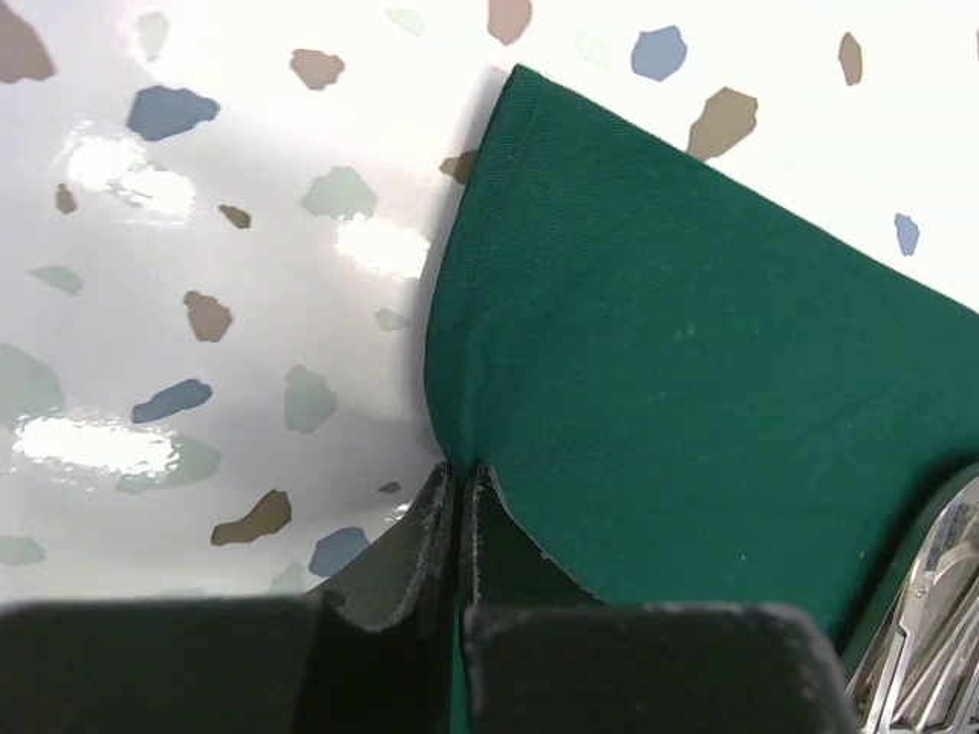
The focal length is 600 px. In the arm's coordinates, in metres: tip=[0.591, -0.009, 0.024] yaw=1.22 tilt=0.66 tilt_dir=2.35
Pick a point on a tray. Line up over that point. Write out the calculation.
Tray: at (926, 612)
Spot straight below the gripper: (463, 466)
Error right in the picture ≈ 0.172 m
Error up in the picture ≈ -0.077 m
Picture right, in the arm's axes = (cos(yaw), sin(yaw)) = (cos(1.22), sin(1.22)) = (0.344, 0.939)
Picture up, in the arm's axes = (-sin(yaw), cos(yaw)) = (-0.939, 0.344)
Move = error right × picture right + error up × picture up = 0.172 × (0.344, 0.939) + (-0.077) × (-0.939, 0.344) = (0.131, 0.135) m
New position = tip + move = (0.591, -0.009) + (0.131, 0.135) = (0.722, 0.126) m
Length of the move = √(0.131² + 0.135²) = 0.188 m
Lined up to begin with (within 0.02 m)? 0.188 ≥ 0.02, so no
